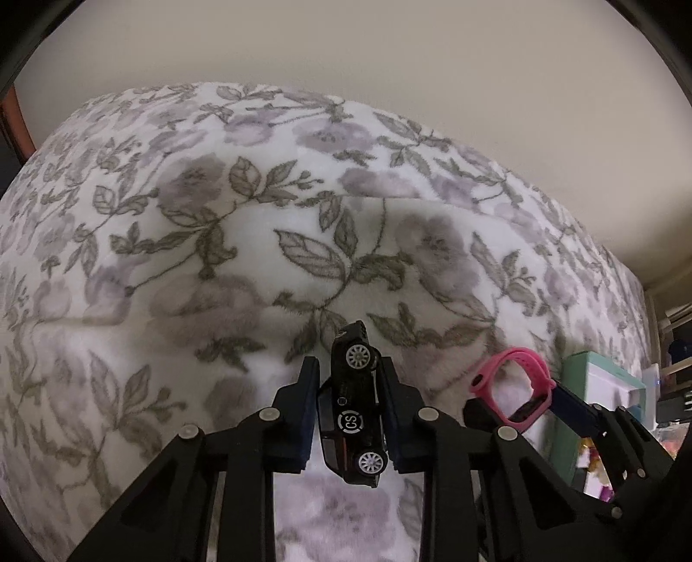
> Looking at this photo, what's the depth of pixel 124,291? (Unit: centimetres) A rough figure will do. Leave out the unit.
14
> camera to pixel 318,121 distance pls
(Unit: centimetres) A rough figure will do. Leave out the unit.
23
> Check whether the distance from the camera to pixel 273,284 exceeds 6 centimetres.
yep
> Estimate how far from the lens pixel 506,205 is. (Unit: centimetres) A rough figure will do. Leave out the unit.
23
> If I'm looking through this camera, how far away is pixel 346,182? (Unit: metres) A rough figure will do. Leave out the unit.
0.20
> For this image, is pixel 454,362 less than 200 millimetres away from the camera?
yep
